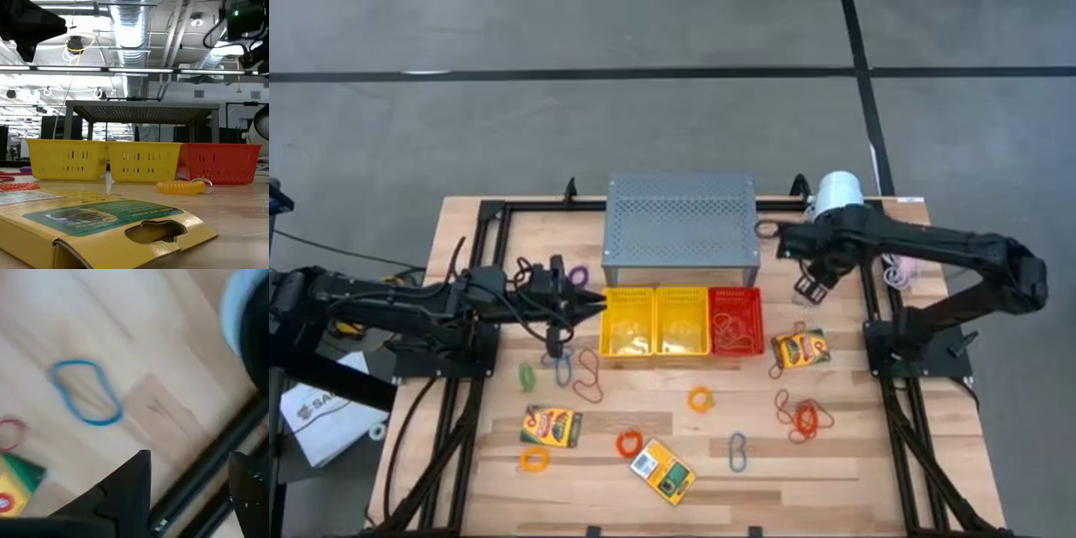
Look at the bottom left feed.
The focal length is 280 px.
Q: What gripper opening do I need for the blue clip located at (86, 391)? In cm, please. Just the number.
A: 4
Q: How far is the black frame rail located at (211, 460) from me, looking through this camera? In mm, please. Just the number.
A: 296
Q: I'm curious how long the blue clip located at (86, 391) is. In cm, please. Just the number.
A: 7
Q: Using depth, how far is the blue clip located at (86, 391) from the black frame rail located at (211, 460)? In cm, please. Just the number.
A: 15
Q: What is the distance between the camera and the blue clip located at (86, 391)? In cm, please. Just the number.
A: 24
